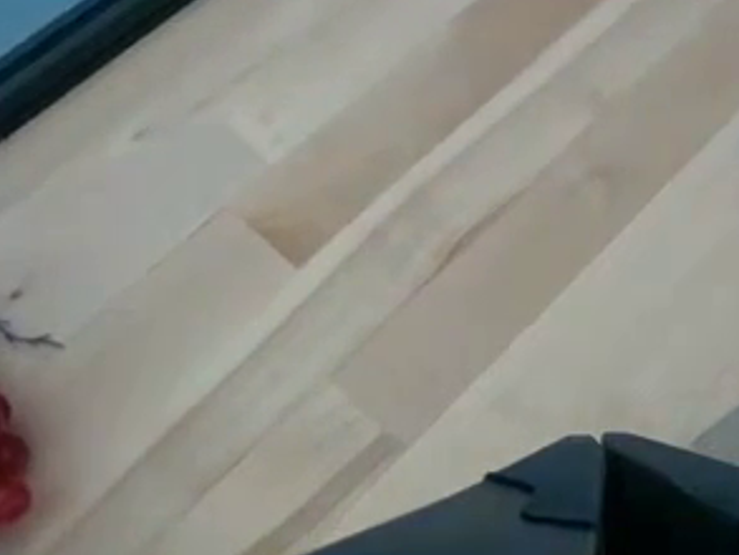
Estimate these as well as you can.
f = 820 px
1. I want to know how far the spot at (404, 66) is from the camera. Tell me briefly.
I'd say 16.4in.
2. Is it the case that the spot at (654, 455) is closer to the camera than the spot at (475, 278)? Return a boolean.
True
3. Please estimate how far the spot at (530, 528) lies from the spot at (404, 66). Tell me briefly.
About 14.8in.
